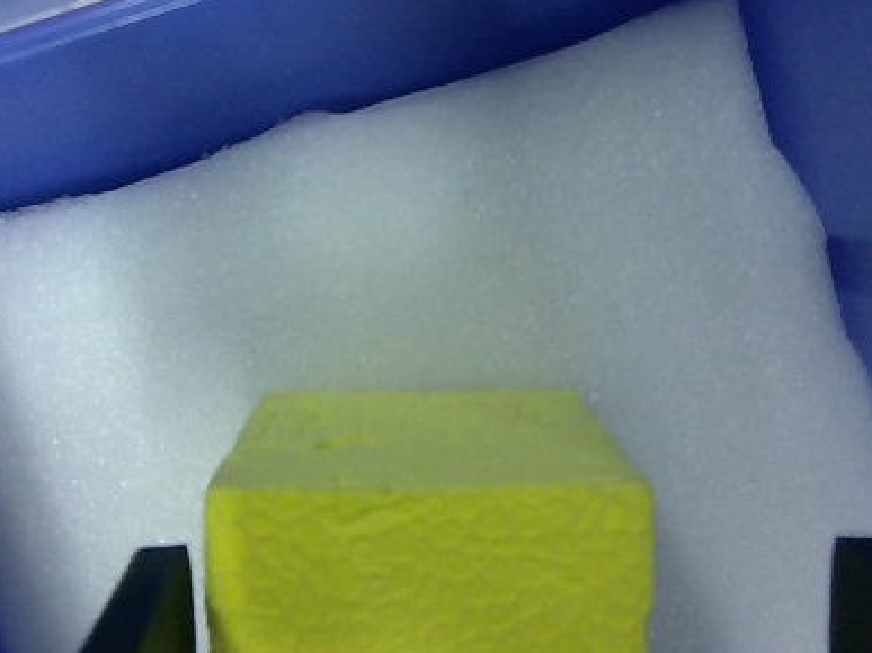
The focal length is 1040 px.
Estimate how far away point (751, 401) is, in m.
0.195
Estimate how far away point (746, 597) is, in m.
0.195
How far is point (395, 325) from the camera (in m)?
0.197
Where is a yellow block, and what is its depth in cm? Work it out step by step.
Location: (426, 552)
Endpoints: (206, 560), (652, 560)
Size in pixels = 652 − 206 = 446 px
Physical size ≈ 5.7 cm
Distance = focal length × physical size / size in pixels = 1040 × 5.7 / 446 = 13.3 cm
